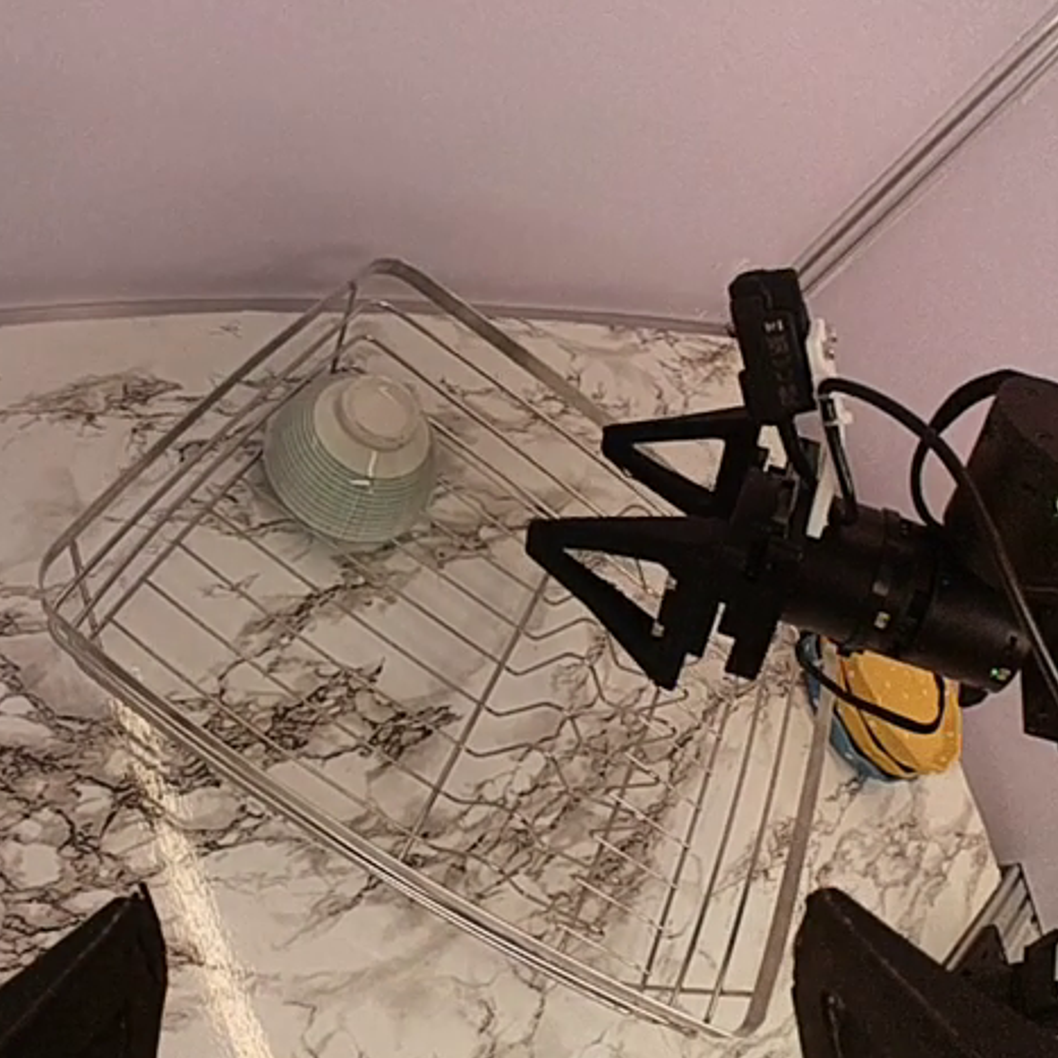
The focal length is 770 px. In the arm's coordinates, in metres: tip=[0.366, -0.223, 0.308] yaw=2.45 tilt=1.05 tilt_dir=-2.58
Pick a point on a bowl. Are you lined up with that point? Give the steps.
Bowl: at (352, 442)
Spot straight below the gripper: (187, 945)
Gap right in the picture ≈ 0.046 m
Gap up in the picture ≈ 0.265 m
Picture right, in the arm's axes = (cos(yaw), sin(yaw)) = (cos(2.45), sin(2.45)) = (-0.770, 0.638)
Picture up, in the arm's axes = (-sin(yaw), cos(yaw)) = (-0.638, -0.770)
Move = gap right * picture right + gap up * picture up = 0.046 * (-0.770, 0.638) + 0.265 * (-0.638, -0.770) = (-0.204, -0.175) m
Target = tip + move = (0.366, -0.223) + (-0.204, -0.175) = (0.162, -0.398) m
Distance to move = sqrt((-0.204)^2 + (-0.175)^2) = 0.269 m
Lined up (within 0.02 m)? 0.269 >= 0.02, so no
